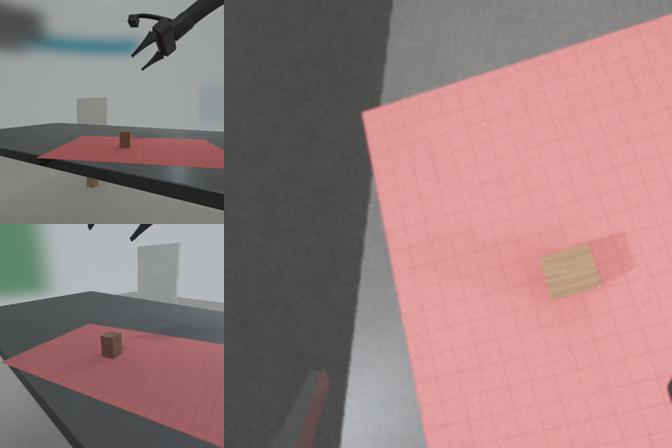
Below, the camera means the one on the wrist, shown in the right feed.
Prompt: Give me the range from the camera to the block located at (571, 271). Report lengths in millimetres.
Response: Close to 321 millimetres.

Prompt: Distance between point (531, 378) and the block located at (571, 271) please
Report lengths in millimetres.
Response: They're about 109 millimetres apart.

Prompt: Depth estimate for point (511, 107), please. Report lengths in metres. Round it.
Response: 0.42 metres.

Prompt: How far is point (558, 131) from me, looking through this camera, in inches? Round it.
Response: Approximately 16 inches.

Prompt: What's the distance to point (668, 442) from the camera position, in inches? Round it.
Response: 13 inches.

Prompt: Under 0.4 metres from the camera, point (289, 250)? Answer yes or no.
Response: No

